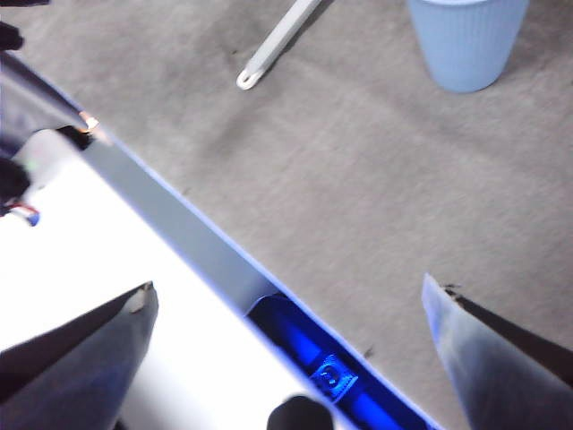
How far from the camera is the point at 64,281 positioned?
0.40 metres

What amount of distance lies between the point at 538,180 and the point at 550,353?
228 millimetres

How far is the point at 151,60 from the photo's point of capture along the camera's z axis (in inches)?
18.03

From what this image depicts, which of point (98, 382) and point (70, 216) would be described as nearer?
point (98, 382)

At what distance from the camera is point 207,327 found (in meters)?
0.33

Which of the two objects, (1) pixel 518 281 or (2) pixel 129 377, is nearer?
(2) pixel 129 377

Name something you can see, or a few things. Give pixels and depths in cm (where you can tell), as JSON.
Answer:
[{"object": "pale rail", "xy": [180, 225]}, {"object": "cup", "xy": [466, 40], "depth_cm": 25.5}]

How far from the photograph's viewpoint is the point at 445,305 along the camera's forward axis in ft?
0.39

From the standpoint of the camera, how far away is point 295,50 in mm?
390

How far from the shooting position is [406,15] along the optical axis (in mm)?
359

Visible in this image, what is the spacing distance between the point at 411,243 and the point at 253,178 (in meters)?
0.15

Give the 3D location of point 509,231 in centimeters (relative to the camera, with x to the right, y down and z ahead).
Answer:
(14.7, 1.2, 27.6)

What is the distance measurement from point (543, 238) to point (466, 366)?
20.0cm

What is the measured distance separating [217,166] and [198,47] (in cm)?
15.0

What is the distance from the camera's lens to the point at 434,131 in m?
0.32

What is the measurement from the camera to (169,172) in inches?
15.64

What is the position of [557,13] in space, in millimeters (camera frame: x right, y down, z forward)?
(204, -155, 312)

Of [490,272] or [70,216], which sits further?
[70,216]
